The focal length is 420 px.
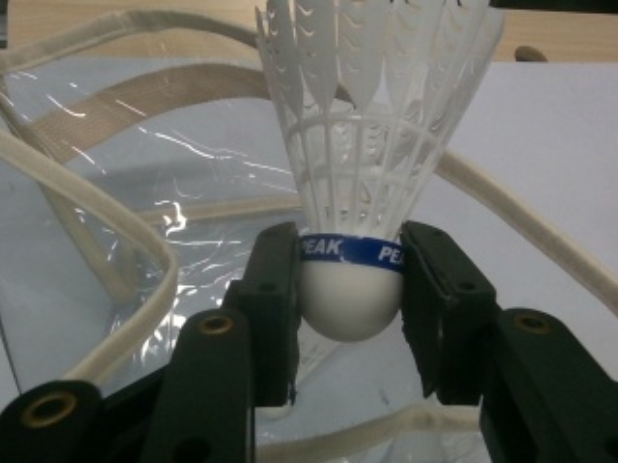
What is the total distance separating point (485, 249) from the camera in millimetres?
364

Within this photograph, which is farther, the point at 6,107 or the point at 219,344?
the point at 6,107

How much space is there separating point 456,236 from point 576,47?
1.207 ft

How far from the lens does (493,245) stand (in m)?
0.368

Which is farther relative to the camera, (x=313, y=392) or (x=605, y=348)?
(x=605, y=348)

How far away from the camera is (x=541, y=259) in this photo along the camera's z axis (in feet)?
1.233

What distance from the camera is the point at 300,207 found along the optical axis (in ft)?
1.080

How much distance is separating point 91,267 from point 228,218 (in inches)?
4.11

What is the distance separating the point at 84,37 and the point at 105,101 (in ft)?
0.108

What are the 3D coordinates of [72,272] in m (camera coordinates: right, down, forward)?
(-0.159, 0.028, 0.281)

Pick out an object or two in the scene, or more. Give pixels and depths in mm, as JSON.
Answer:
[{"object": "held shuttlecock", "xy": [373, 116], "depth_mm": 75}]

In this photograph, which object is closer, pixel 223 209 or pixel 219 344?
pixel 219 344

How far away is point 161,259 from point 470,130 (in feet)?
1.141

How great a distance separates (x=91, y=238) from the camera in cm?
23.7

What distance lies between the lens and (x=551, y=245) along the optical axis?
13.8 centimetres

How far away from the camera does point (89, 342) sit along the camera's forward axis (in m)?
0.270

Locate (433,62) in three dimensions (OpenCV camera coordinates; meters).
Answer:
(0.021, -0.029, 0.072)

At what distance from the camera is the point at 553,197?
404 millimetres
